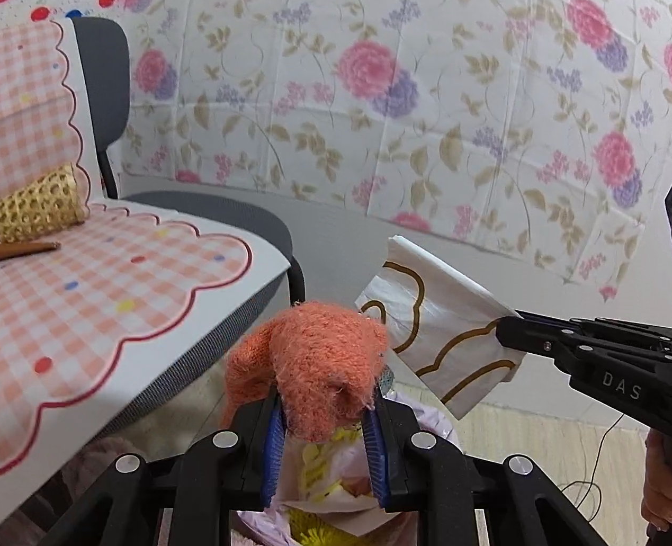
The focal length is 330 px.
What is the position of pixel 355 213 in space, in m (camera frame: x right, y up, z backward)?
(0.038, 0.113, -0.618)

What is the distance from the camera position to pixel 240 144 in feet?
1.99

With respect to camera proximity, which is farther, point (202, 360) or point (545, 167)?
point (545, 167)

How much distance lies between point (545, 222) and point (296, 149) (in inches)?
19.41

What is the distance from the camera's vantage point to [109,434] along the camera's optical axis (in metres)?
0.15

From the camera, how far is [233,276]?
0.27m

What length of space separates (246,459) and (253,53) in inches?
25.84

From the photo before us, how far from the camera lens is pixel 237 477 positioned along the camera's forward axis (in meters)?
0.06

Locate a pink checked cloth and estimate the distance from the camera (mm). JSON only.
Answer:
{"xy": [55, 316], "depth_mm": 186}

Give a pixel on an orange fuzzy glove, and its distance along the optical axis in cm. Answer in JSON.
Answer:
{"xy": [320, 355], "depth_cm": 10.4}

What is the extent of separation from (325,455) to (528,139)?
1.885 feet

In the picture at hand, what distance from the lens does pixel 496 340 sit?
0.582 ft

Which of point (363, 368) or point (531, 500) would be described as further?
point (363, 368)

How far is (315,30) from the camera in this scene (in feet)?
1.54

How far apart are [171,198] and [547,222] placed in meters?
0.64

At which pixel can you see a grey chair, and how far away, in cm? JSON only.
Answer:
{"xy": [214, 215], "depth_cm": 36.2}

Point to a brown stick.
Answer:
(19, 249)

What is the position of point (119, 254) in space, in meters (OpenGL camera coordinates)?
(-0.217, 0.022, -0.278)

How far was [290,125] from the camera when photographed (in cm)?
56.7

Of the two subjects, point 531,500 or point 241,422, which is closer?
point 531,500

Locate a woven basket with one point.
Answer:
(39, 204)

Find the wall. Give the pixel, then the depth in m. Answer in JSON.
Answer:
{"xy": [373, 68], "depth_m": 0.484}

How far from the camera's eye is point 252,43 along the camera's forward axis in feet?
1.64
